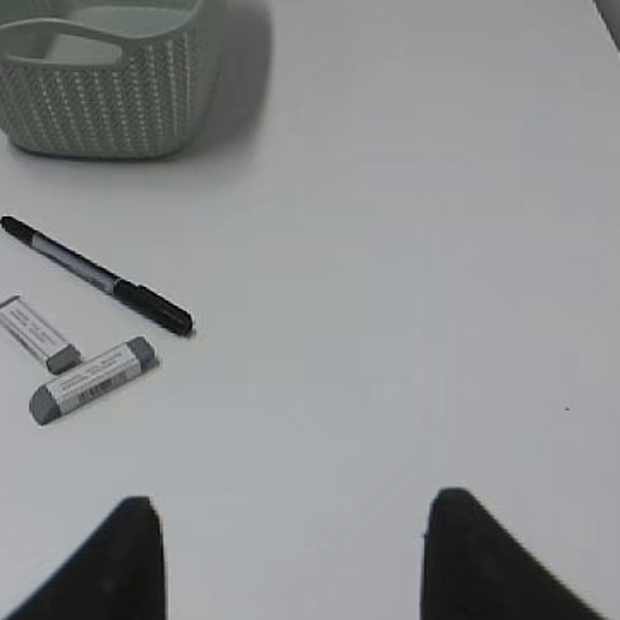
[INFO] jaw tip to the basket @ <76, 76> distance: 41.4 cm.
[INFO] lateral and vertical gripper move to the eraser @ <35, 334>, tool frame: Left: 12.8 cm and down: 8.3 cm.
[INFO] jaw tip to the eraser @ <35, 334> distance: 33.9 cm.
